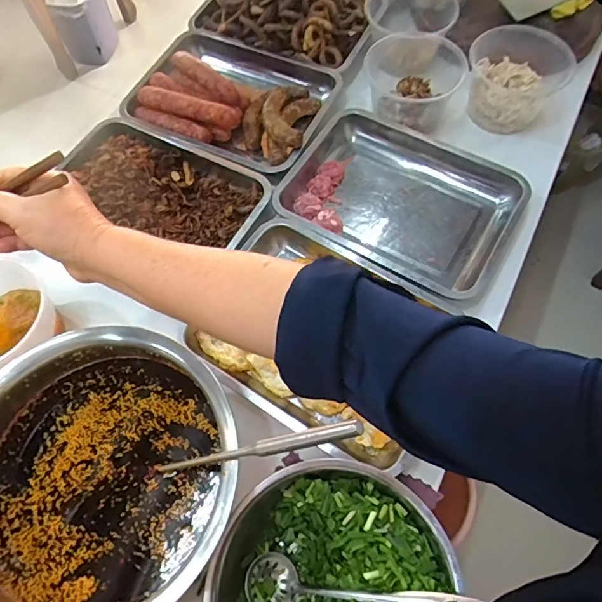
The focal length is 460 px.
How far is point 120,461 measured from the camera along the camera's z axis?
52.4 centimetres

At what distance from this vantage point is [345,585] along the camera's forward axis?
1.647 ft

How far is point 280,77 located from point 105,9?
1650 millimetres

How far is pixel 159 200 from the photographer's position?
30.21 inches

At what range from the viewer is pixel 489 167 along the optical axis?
76.5cm

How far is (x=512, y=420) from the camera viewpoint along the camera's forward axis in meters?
0.230

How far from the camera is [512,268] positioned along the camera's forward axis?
701 mm

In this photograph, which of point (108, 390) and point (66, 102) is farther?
point (66, 102)

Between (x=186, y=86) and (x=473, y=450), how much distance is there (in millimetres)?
863

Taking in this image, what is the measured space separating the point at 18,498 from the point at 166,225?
1.417 feet

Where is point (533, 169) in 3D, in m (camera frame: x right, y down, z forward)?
(0.401, -0.228, 0.803)

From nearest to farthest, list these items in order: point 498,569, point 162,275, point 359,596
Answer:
point 162,275, point 359,596, point 498,569

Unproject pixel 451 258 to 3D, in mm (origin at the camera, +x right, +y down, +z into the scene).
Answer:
(241, -68, 741)

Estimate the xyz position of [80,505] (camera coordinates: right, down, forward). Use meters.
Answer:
(-0.239, 0.222, 0.505)

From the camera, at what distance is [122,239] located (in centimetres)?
35.8

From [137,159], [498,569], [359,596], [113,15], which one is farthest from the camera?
[113,15]

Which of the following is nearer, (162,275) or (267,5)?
(162,275)

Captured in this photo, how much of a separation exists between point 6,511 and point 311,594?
0.350 metres

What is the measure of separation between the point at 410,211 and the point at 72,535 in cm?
64.5

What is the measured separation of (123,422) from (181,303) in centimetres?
26.9

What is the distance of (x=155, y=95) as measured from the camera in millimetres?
823

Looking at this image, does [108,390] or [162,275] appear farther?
[108,390]

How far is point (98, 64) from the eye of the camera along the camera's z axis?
208.8 cm
